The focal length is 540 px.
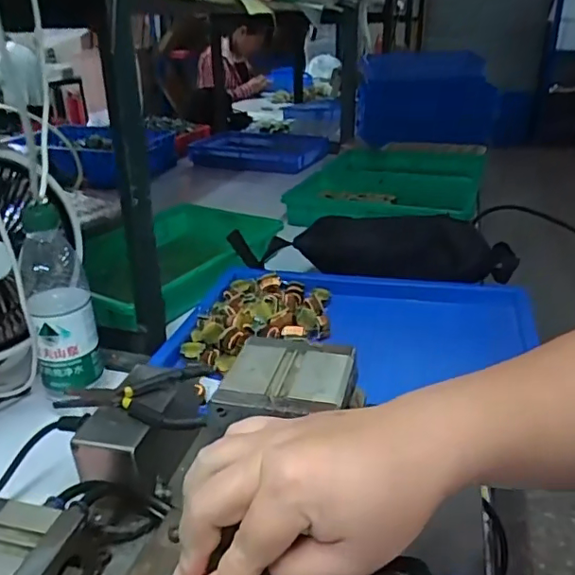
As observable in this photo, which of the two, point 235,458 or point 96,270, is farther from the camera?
point 96,270

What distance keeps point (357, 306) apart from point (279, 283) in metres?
0.118

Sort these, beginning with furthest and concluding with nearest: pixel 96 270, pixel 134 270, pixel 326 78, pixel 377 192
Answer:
pixel 326 78
pixel 377 192
pixel 96 270
pixel 134 270

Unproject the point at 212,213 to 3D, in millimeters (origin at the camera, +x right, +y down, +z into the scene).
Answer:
(-139, -137, 1000)

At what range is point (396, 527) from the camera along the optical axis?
0.256 metres

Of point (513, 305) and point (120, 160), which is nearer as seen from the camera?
point (120, 160)

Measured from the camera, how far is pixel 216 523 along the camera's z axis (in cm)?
25.9

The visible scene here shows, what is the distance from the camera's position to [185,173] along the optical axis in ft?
4.977

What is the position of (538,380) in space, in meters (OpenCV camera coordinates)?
(0.148, 0.055, 0.319)

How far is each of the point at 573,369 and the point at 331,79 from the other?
2.513 meters

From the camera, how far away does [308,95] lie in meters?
2.782

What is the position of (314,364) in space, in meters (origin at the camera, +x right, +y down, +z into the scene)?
(0.021, 0.059, 0.418)

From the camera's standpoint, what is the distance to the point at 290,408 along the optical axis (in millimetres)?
374

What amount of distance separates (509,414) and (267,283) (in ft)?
1.636

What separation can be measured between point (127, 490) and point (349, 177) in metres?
1.002

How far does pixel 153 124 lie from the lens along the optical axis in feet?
5.571

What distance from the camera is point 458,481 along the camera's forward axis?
0.887 ft

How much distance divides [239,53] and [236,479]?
106.80 inches

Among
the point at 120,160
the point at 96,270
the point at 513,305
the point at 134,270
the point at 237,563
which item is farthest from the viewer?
the point at 96,270

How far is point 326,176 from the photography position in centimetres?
128.4

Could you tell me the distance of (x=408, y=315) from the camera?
77.0cm

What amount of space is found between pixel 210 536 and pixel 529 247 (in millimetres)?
661

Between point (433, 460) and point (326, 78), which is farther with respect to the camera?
point (326, 78)
